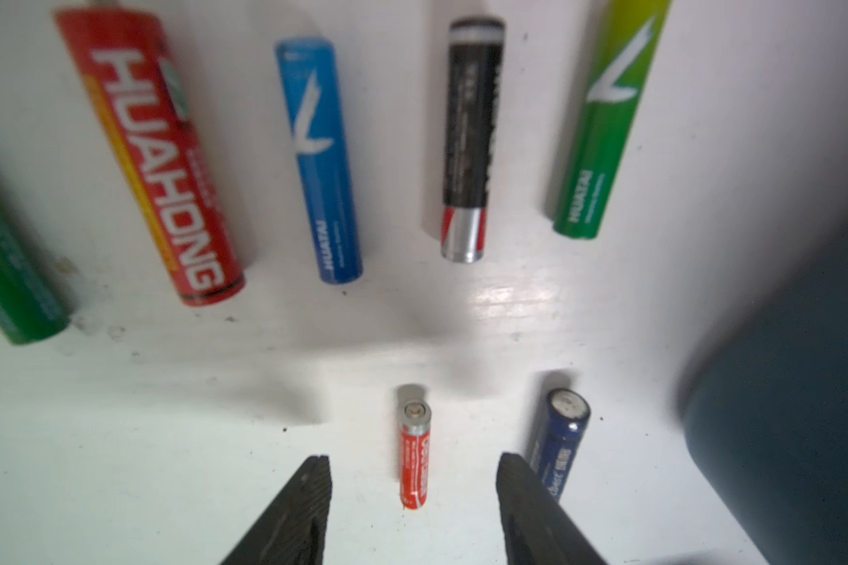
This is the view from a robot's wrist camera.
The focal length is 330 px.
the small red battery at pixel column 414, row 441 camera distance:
4.1 in.
